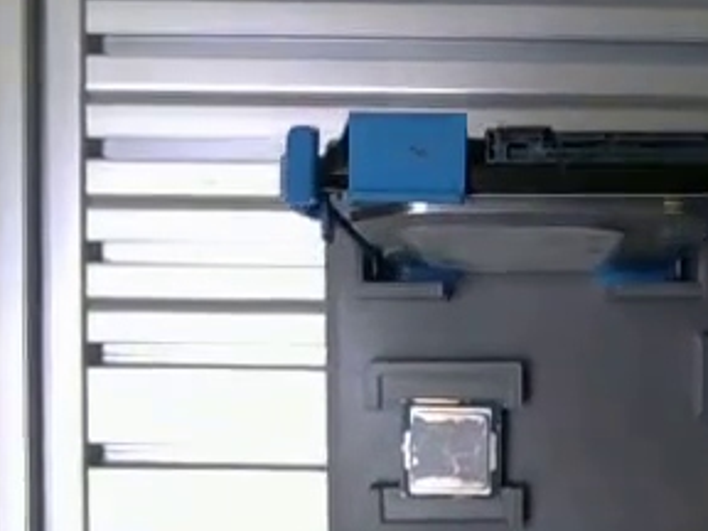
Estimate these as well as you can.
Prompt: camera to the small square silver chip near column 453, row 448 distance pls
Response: Around 35.2 cm.

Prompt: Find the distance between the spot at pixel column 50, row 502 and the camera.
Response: Around 39.5 cm.

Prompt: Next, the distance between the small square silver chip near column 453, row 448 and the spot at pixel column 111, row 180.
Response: Around 16.8 cm.

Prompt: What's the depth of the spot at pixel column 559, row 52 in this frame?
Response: Around 37.5 cm.

